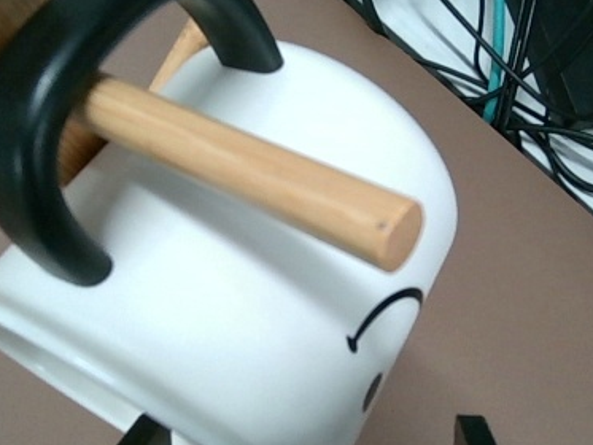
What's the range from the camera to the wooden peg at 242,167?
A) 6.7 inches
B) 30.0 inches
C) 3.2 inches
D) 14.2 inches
C)
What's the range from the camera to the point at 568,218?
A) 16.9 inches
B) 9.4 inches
A)
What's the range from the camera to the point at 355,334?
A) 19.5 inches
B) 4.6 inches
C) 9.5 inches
B)
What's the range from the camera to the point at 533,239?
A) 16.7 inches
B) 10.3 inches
A)
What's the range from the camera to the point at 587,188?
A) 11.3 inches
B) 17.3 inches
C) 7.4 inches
B)
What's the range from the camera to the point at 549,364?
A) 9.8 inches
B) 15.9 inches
B)
